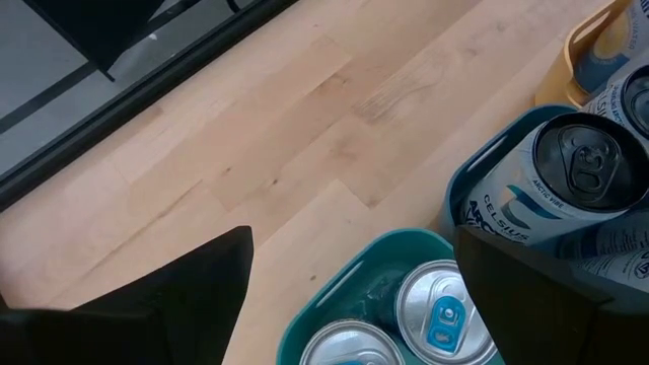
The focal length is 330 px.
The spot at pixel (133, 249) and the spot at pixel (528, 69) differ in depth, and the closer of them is the spot at pixel (133, 249).
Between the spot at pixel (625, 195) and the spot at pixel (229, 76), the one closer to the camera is the spot at pixel (625, 195).
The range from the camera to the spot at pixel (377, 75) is 36.8 cm.
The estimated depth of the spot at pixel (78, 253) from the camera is 31.5 cm.
